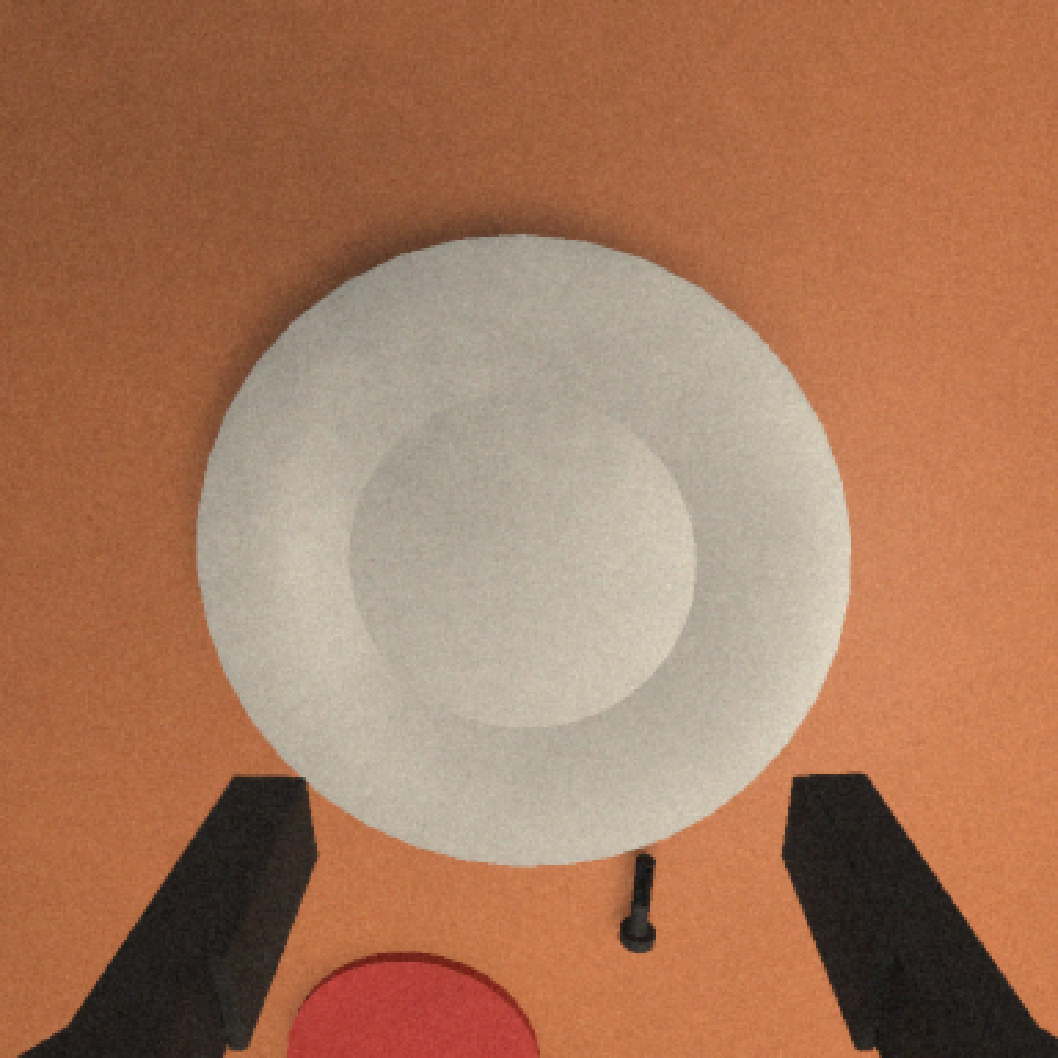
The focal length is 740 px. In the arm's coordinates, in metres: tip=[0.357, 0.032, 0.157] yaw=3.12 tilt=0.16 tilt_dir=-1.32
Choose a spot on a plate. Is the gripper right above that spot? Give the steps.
Plate: at (524, 549)
Where the gripper would land: (565, 567)
Error right in the image ≈ -0.011 m
Error up in the image ≈ 0.005 m
Image right, in the arm's axes = (cos(yaw), sin(yaw)) = (cos(3.12), sin(3.12)) = (-1.000, 0.022)
Image up, in the arm's axes = (-sin(yaw), cos(yaw)) = (-0.022, -1.000)
Move = error right · image right + error up · image up = -0.011 · (-1.000, 0.022) + 0.005 · (-0.022, -1.000) = (0.011, -0.005) m
Target = tip + move = (0.357, 0.032) + (0.011, -0.005) = (0.368, 0.027) m
Distance to move = √(0.011² + (-0.005)²) = 0.012 m
Lined up (within 0.02 m)? 0.012 < 0.02, so yes
